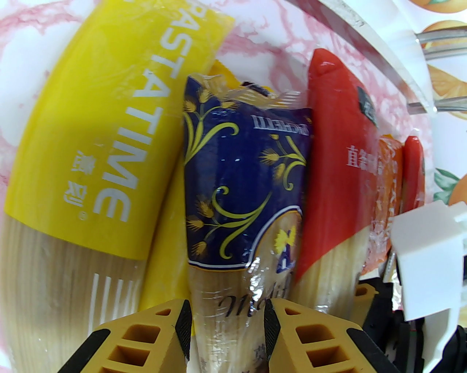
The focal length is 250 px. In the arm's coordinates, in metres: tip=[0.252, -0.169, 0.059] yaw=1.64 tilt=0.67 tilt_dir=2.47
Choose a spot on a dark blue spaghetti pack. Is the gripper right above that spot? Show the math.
Dark blue spaghetti pack: pixel (248, 175)
Going straight down, the gripper lands at: (208, 297)
Gap right in the image ≈ 0.014 m
Gap up in the image ≈ 0.051 m
Image right, in the arm's axes = (cos(yaw), sin(yaw)) = (cos(1.64), sin(1.64)) = (-0.069, 0.998)
Image up, in the arm's axes = (-sin(yaw), cos(yaw)) = (-0.998, -0.069)
Move = gap right × image right + gap up × image up = 0.014 × (-0.069, 0.998) + 0.051 × (-0.998, -0.069) = (-0.052, 0.010) m
Goal = tip + move = (0.252, -0.169) + (-0.052, 0.010) = (0.200, -0.159) m
Distance to move = √((-0.052)² + 0.010²) = 0.053 m
Lined up (within 0.02 m)? 0.053 ≥ 0.02, so no
